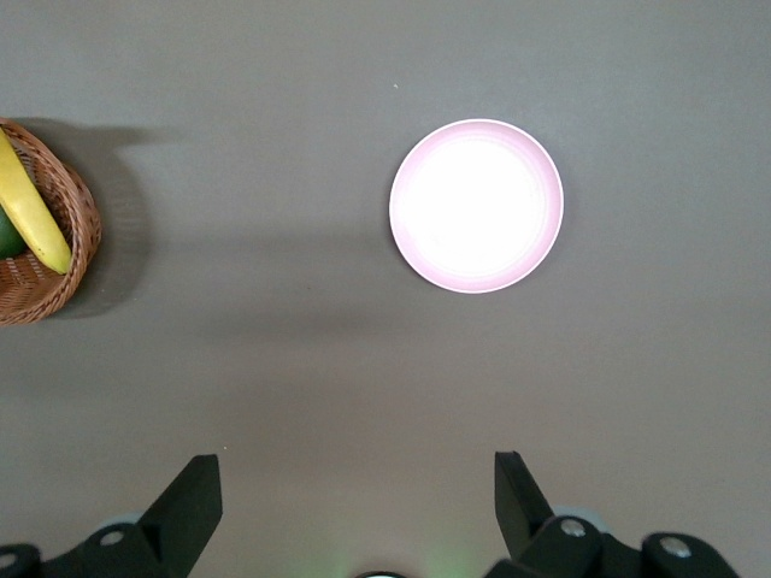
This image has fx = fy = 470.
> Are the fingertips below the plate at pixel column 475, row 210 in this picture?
Yes.
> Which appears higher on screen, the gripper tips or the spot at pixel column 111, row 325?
In the shot, the spot at pixel column 111, row 325 appears higher than the gripper tips.
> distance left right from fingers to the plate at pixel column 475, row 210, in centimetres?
My estimate is 11.6 centimetres to the right.
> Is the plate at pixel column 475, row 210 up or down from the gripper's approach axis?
Move the gripper up.
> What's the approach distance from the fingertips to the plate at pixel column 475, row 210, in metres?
It's 0.396 metres.
